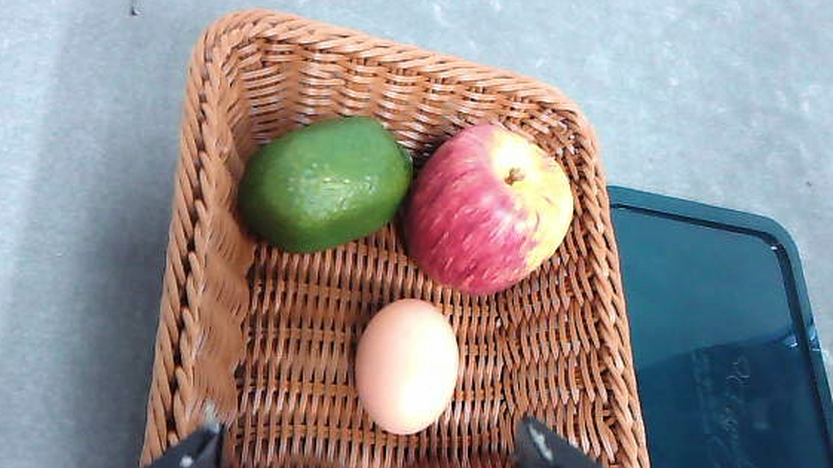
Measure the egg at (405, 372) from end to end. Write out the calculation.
Real size ≈ 5.7 cm
Endpoints: (397, 433), (416, 301)
Apparent size = √((416 − 397)² + (433 − 301)²) = 133 px
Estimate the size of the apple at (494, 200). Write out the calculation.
Real size ≈ 7.5 cm
Endpoints: (441, 281), (532, 144)
Apparent size = √((532 − 441)² + (281 − 144)²) = 164 px
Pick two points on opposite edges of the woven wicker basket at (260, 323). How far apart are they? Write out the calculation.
Real size ≈ 19.8 cm
Endpoints: (166, 265), (625, 320)
Apparent size = √((625 − 166)² + (320 − 265)²) = 462 px
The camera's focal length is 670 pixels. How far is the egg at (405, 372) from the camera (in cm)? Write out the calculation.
Depth = focal length × real size / apparent size = 670 × 5.7 / 133 = 28.7 cm
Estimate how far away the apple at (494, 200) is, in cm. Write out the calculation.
Depth = focal length × real size / apparent size = 670 × 7.5 / 164 = 30.6 cm
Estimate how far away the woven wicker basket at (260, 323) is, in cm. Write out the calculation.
Depth = focal length × real size / apparent size = 670 × 19.8 / 462 = 28.7 cm
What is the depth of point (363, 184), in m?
0.283
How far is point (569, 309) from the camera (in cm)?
31.7
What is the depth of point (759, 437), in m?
0.385
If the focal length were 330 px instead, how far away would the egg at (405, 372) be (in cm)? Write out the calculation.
Depth = focal length × real size / apparent size = 330 × 5.7 / 133 = 14.1 cm
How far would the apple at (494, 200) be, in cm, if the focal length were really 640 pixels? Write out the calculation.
Depth = focal length × real size / apparent size = 640 × 7.5 / 164 = 29.3 cm
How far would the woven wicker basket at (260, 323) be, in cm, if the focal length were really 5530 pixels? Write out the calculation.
Depth = focal length × real size / apparent size = 5530 × 19.8 / 462 = 237.0 cm
